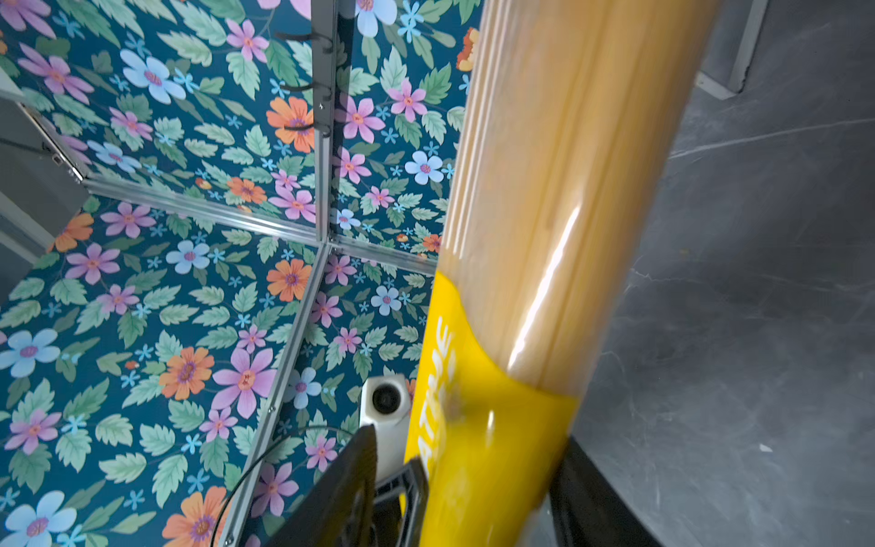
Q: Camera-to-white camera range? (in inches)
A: 9.3
